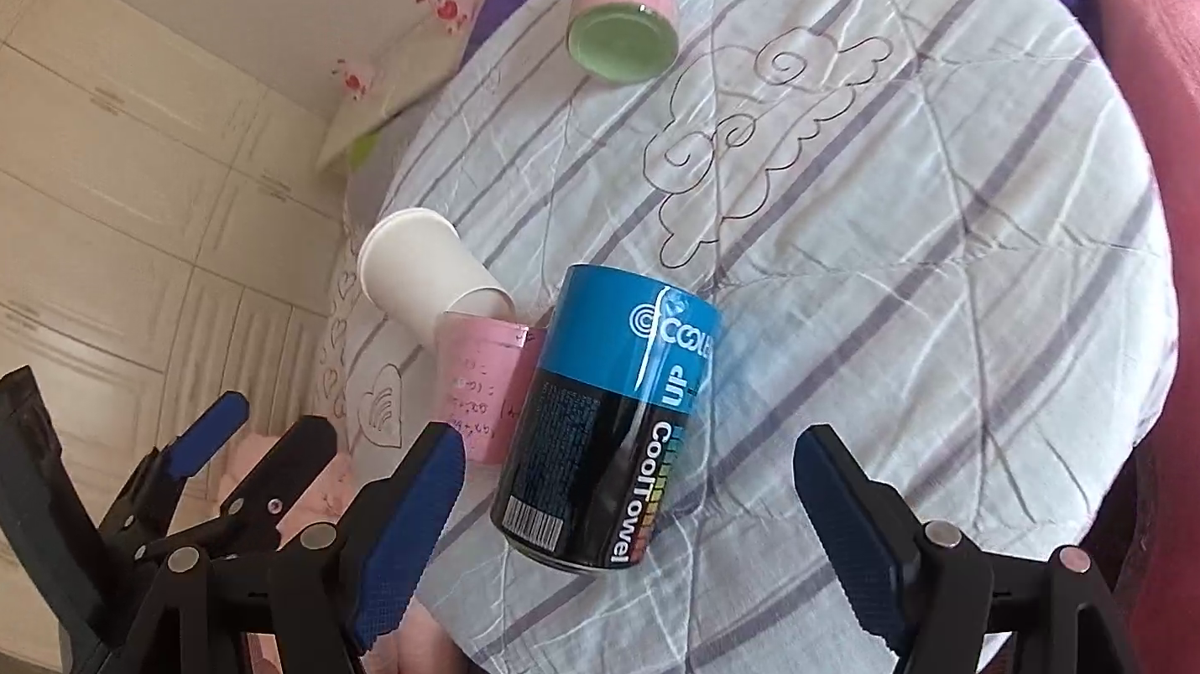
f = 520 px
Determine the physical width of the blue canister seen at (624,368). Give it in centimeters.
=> 6.0 centimeters
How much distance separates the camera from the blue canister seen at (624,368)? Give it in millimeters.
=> 180 millimeters
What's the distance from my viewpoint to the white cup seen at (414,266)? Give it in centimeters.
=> 27.9 centimeters
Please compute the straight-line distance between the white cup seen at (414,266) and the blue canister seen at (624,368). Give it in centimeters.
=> 16.1 centimeters
